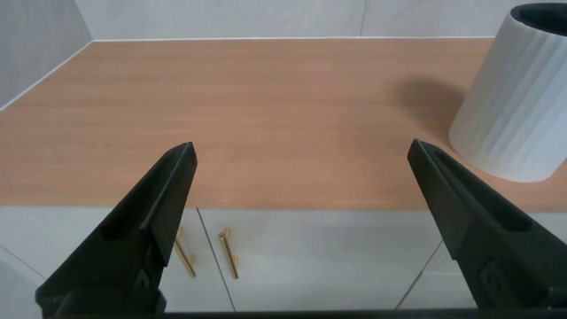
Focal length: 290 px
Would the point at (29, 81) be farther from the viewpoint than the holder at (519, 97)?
Yes
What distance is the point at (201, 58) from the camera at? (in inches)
26.5
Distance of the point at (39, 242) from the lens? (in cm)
43.7
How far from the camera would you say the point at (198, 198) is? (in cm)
36.4
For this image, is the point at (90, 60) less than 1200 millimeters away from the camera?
Yes
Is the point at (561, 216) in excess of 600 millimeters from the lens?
No
